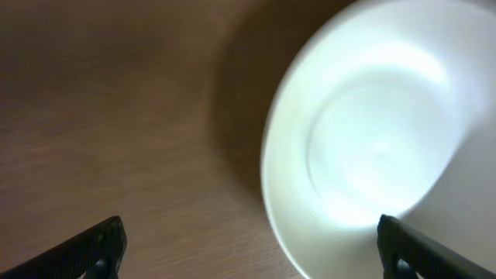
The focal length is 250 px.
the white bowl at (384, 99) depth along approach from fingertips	119 millimetres.
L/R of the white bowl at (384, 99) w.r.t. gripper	Right.
